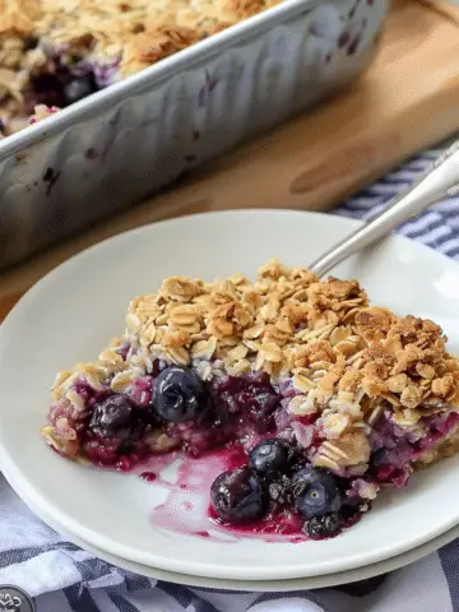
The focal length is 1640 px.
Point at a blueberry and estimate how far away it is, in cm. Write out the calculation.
Location: (179, 394)
Edge pixels: (175, 366), (180, 421)
Apparent size = √((180 − 175)² + (421 − 366)²) = 55 px
Physical size ≈ 1.4 cm
Depth = focal length × physical size ÷ apparent size = 1640 × 1.4 ÷ 55 = 41.7 cm
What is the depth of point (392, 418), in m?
0.402
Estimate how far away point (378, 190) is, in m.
0.520
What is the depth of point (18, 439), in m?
0.413
